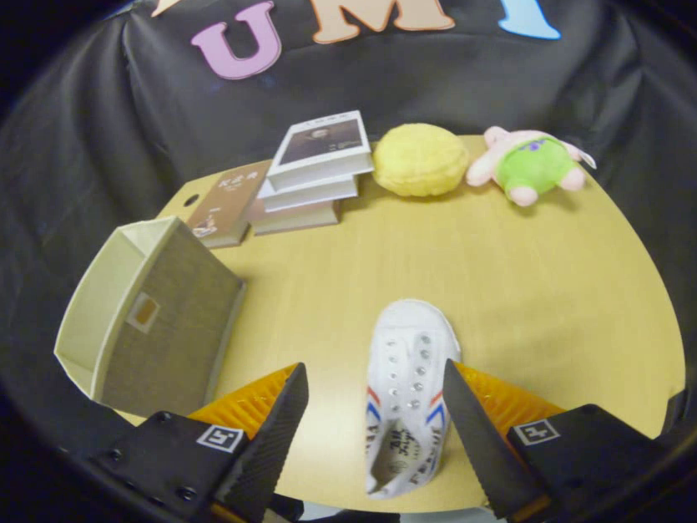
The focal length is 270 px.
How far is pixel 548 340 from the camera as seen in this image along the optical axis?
0.245 meters

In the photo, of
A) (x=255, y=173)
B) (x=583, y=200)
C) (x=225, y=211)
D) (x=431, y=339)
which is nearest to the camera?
(x=431, y=339)

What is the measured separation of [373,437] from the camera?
20.4cm

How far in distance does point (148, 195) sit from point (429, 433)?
3.864 ft

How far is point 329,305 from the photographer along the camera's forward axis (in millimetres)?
363

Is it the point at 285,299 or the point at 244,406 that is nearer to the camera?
the point at 244,406

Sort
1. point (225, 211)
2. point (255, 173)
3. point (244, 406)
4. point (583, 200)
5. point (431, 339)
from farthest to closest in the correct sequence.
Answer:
point (255, 173), point (225, 211), point (583, 200), point (431, 339), point (244, 406)

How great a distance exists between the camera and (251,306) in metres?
0.397

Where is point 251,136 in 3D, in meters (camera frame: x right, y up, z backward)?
(-0.334, 0.473, -0.787)

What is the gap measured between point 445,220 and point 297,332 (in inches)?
11.38

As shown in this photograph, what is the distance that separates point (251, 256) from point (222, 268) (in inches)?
3.70

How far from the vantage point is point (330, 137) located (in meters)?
0.462

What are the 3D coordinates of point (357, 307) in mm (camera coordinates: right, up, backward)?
(11, -69, -350)

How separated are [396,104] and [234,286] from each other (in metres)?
0.659

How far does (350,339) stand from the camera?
1.057 ft

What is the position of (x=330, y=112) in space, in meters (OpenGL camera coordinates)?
(-0.063, 0.496, -0.687)

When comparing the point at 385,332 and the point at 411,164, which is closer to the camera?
the point at 385,332

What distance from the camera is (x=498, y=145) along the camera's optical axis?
1.257ft

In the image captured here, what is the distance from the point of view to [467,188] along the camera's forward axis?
43.5cm

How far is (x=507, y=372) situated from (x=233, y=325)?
1.240ft

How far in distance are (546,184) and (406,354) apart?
35.5 centimetres

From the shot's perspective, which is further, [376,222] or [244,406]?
[376,222]

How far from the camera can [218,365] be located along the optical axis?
338mm
